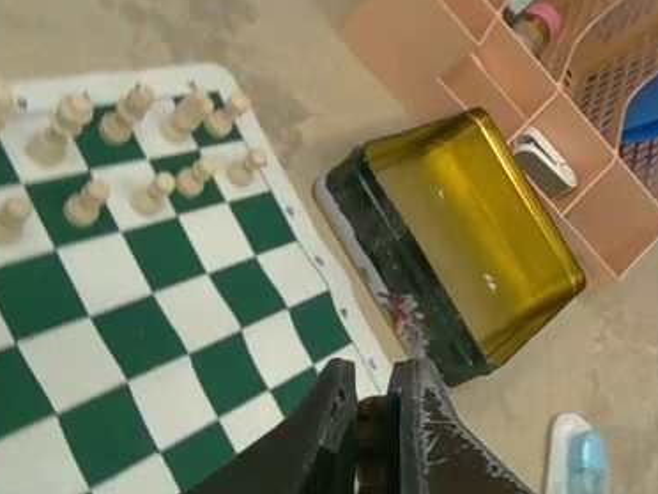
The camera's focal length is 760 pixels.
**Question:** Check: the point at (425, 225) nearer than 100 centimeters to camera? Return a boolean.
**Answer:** True

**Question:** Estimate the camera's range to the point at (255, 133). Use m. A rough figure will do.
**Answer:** 0.51 meters.

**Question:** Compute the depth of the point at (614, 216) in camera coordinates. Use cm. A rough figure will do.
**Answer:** 66 centimeters.

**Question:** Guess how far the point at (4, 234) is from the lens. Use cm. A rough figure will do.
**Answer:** 37 centimeters.

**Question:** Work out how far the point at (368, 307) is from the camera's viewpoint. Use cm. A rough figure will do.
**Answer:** 51 centimeters.

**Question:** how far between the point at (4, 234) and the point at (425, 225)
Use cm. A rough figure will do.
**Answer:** 30 centimeters.

